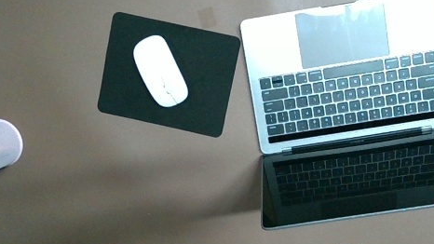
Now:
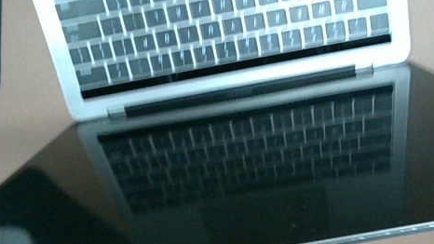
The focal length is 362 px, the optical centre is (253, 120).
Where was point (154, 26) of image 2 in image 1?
[312, 105]
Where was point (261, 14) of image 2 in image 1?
[370, 99]
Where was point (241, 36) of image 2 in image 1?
[359, 110]
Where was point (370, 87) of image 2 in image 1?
[429, 139]
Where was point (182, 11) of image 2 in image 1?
[328, 97]
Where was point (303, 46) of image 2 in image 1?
[393, 116]
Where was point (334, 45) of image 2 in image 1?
[410, 115]
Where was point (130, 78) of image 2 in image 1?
[297, 131]
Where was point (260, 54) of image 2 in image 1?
[369, 120]
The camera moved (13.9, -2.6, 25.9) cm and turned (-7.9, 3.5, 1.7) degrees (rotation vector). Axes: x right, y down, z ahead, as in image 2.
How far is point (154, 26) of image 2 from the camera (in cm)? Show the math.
In image 1: (312, 105)
Lens distortion: small
With the camera's turn undone = (312, 105) rotated by (7.9, -3.5, -1.7) degrees = (289, 53)
Shift in x = 289 - 154 = 135 px
Pixels from centre = 289 - 253 = 36 px
Depth = (focal length * move right - pixels from centre * move ahead) / shift = (362 * 13.9 - 36 * 25.9) / 135 = (5031.8 - 932.4) / 135 = 4099.4 / 135 = 30.4 cm
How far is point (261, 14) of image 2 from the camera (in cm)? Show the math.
In image 1: (370, 99)
Lens distortion: small
With the camera's turn undone = (370, 99) rotated by (7.9, -3.5, -1.7) degrees = (346, 46)
Shift in x = 346 - 261 = 85 px
Pixels from centre = 346 - 253 = 93 px
Depth = (focal length * move right - pixels from centre * move ahead) / shift = (362 * 13.9 - 93 * 25.9) / 85 = (5031.8 - 2408.7) / 85 = 2623.1 / 85 = 30.9 cm
